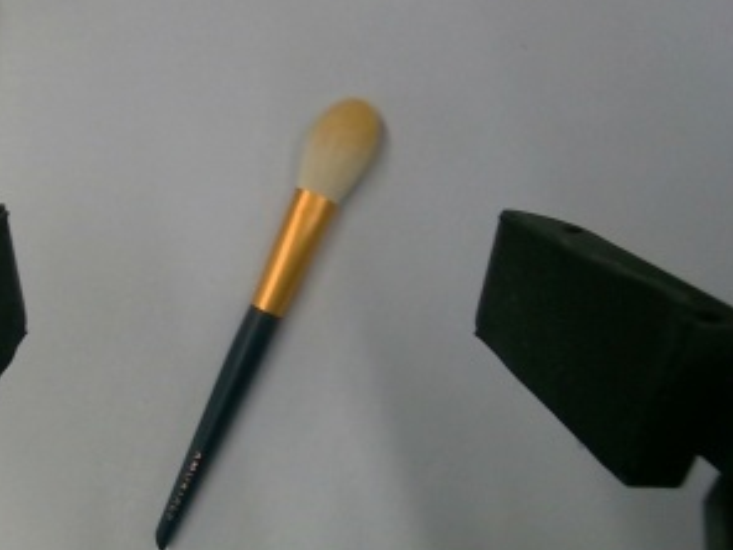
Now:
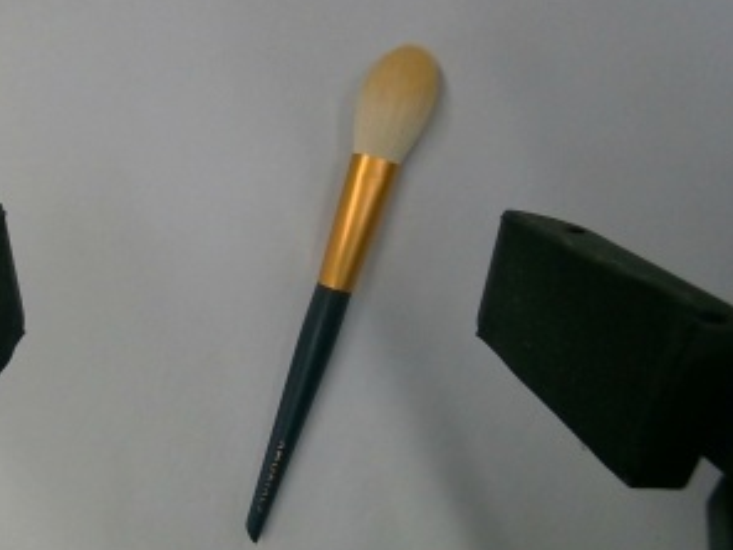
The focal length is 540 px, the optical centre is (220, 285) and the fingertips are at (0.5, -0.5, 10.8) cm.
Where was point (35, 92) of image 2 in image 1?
[37, 104]
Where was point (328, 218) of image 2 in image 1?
[268, 244]
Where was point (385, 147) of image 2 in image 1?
[324, 186]
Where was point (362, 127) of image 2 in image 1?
[307, 166]
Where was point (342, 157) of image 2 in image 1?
[290, 192]
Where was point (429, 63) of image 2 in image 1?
[371, 114]
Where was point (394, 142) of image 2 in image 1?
[333, 182]
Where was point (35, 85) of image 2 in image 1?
[38, 98]
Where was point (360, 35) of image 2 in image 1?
[317, 86]
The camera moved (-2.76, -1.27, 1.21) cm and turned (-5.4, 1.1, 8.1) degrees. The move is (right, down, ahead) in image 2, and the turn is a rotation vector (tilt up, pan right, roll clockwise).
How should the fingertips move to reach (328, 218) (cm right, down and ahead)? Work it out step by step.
Same point in image 1: (268, 244)
Lens distortion: small
Corrected for the turn = (268, 244) rotated by (5.4, -1.1, -8.1) degrees = (248, 187)
Disparity in x = 248 - 328 = -80 px
Pixels from centre = 248 - 220 = 28 px
Depth = (focal length × move right - pixels from centre × move ahead) / disparity = (540 × (-2.76) - 28 × 1.21) / (-80) = (-1490.4 - 33.88) / (-80) = -1524.28 / (-80) = 19.1 cm
Right of the camera = (x - centre x) × depth / focal length = (328 - 220) × 19.1 / 540 = 3.8 cm
Down from the camera = (y - centre y) × depth / focal length = (218 - 285) × 19.1 / 540 = -2.4 cm
Offset = (right, down, depth) - fingertips = (3.8, -2.4, 19.1) - (0.5, -0.5, 10.8) = (3.3, -1.9, 8.3) cm
If I closed now, would that point be between the fingertips? no
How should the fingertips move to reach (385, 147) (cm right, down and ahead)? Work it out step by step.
Same point in image 1: (324, 186)
Lens distortion: small
Corrected for the turn = (324, 186) rotated by (5.4, -1.1, -8.1) degrees = (297, 120)
Disparity in x = 297 - 385 = -88 px
Pixels from centre = 297 - 220 = 77 px
Depth = (focal length × move right - pixels from centre × move ahead) / disparity = (540 × (-2.76) - 77 × 1.21) / (-88) = (-1490.4 - 93.17) / (-88) = -1583.57 / (-88) = 18.0 cm
Right of the camera = (x - centre x) × depth / focal length = (385 - 220) × 18.0 / 540 = 5.5 cm
Down from the camera = (y - centre y) × depth / focal length = (147 - 285) × 18.0 / 540 = -4.6 cm
Offset = (right, down, depth) - fingertips = (5.5, -4.6, 18.0) - (0.5, -0.5, 10.8) = (5.0, -4.1, 7.2) cm
If I closed now, would that point be between the fingertips? no
